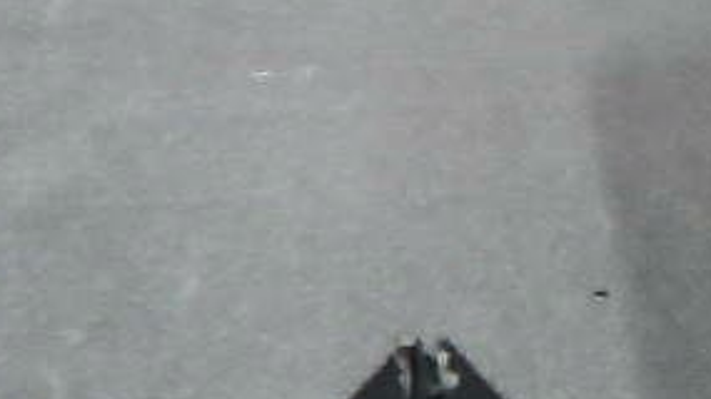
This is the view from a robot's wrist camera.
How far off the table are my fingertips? 11.4 cm
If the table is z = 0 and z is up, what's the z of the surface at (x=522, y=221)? 0.0 cm
